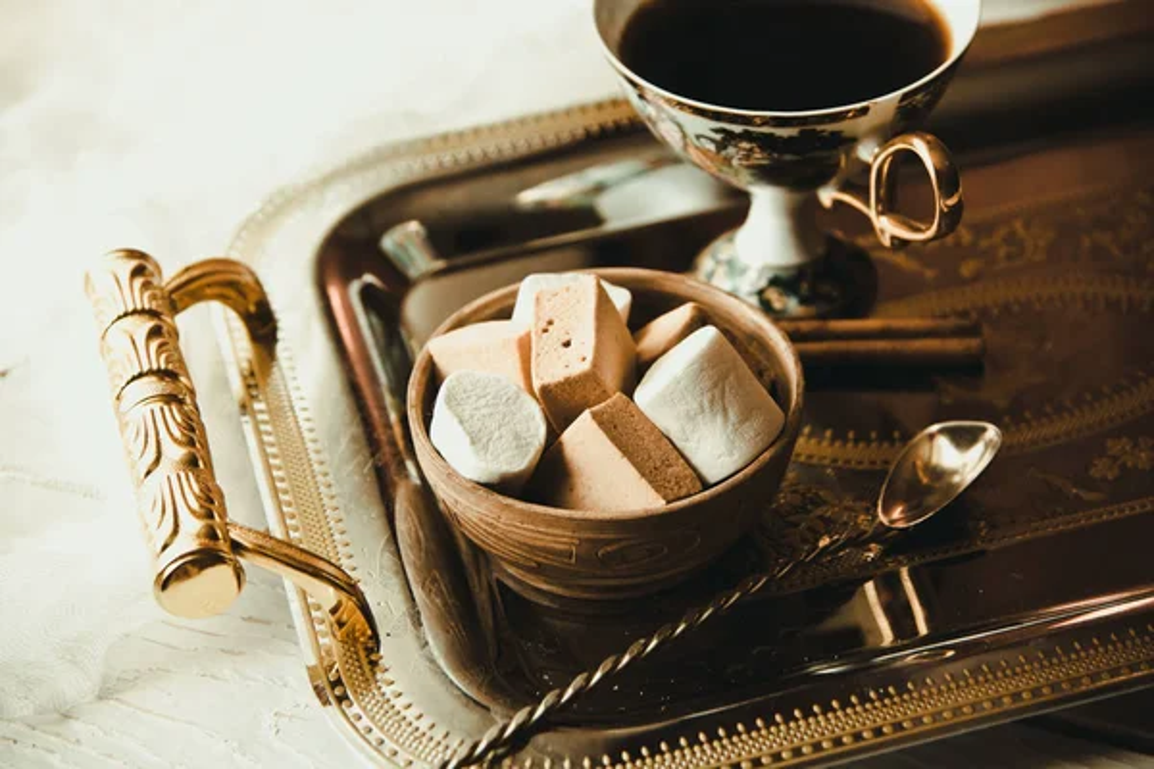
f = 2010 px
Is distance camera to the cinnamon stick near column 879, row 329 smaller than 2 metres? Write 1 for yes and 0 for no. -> 1
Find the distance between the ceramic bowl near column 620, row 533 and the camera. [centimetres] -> The camera is 51.8 centimetres from the ceramic bowl near column 620, row 533.
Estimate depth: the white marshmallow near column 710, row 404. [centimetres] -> Somewhere near 53.1 centimetres.
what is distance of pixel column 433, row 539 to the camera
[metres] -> It's 0.580 metres away.
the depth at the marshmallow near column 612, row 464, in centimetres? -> Estimated at 52.6 centimetres.
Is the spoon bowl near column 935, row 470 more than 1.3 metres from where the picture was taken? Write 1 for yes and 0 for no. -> 0
